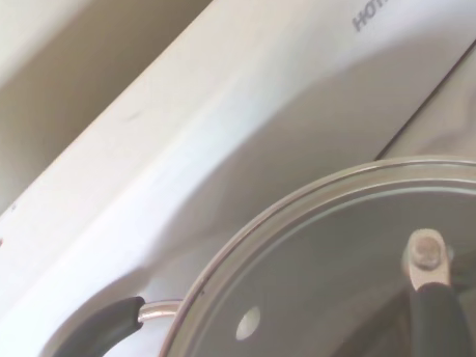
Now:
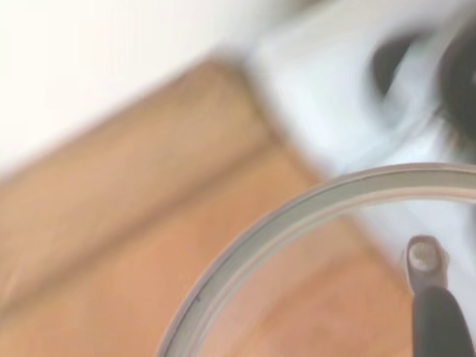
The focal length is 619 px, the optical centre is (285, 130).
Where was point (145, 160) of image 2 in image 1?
out of view
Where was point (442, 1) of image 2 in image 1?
[144, 264]
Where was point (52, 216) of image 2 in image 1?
out of view
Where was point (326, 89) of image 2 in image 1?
out of view
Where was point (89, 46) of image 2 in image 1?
out of view
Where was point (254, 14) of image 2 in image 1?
out of view
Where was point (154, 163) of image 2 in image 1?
out of view
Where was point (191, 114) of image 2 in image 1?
out of view
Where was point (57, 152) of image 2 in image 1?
out of view
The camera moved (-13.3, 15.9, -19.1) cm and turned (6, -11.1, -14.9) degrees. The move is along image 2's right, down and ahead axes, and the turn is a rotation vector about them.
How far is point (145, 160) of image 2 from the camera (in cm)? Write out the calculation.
In image 1: out of view, so can't triangulate
Depth by eye ≈ 62.0 cm
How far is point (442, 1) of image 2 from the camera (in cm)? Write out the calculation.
In image 1: (144, 264)
Lens distortion: small
With the camera's turn undone = (144, 264) rotated by (-6, 11.1, 14.9) degrees = (225, 302)
Parallax in y = 302 - 1 = 301 px
Pixels from centre = 302 - 130 = 172 px
Depth = (focal length · move down - pixels from centre · move ahead) / parallax = (619 · 15.9 - 172 · (-19.1)) / 301 = (9842.1 - (-3285.2)) / 301 = 13127.3 / 301 = 43.6 cm
